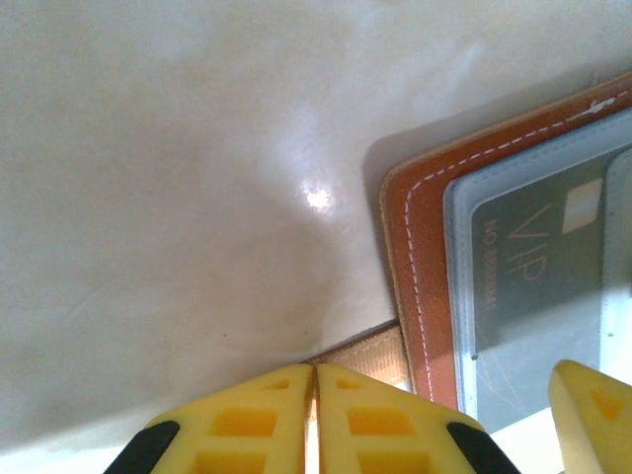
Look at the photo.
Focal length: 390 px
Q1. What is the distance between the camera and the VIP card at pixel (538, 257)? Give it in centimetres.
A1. 8.4 centimetres

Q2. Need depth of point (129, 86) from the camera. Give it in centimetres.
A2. 5.3 centimetres

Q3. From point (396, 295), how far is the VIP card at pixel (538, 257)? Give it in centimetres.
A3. 3.2 centimetres

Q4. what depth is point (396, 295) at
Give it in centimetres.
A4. 8.6 centimetres

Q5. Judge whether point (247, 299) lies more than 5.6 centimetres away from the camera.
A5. yes

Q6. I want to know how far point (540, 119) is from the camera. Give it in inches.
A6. 2.8 inches

